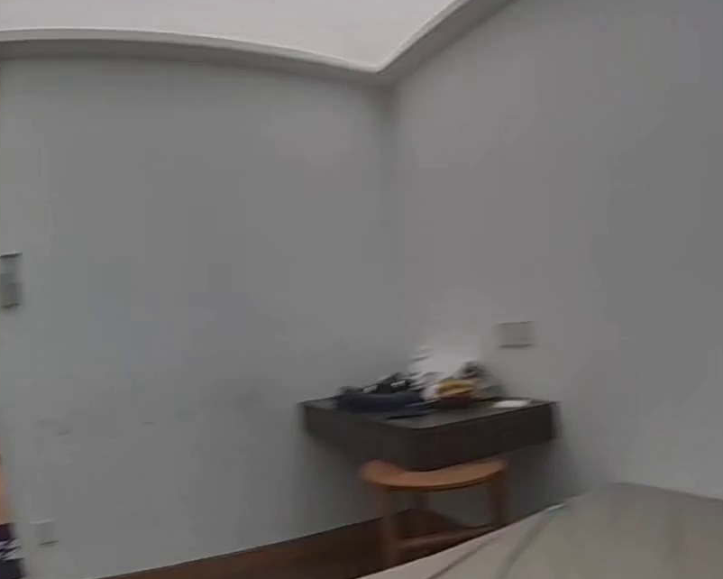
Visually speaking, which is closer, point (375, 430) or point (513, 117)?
point (375, 430)

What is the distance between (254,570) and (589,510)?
4.825ft

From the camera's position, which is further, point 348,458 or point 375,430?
point 348,458

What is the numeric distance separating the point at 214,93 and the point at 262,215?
61.4 cm

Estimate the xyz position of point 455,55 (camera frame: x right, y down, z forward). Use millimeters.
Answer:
(398, -1079, 2182)

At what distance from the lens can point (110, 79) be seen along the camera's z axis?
1954 mm

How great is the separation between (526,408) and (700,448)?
23.94 inches

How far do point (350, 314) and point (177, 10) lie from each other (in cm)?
163.9

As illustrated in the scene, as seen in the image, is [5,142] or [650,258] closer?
[650,258]

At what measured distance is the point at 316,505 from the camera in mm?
2175

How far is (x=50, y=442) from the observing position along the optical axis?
169.1 cm

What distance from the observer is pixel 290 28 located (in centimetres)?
232.4

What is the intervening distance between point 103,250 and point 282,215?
785mm

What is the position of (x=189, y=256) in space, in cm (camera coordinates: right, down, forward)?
(-70.5, -15.0, 205.2)

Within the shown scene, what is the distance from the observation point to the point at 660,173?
1.34 m

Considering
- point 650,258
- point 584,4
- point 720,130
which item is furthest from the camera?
point 584,4

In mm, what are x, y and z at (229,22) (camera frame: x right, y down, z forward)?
(-633, -1262, 2195)

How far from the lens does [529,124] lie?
1.81 meters

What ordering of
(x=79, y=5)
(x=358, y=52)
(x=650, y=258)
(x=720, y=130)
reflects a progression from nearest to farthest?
(x=720, y=130), (x=650, y=258), (x=79, y=5), (x=358, y=52)

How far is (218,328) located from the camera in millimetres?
2074

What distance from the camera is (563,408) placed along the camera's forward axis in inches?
65.01

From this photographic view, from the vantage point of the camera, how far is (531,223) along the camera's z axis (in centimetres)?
181.2

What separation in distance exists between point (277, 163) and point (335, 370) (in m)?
0.98
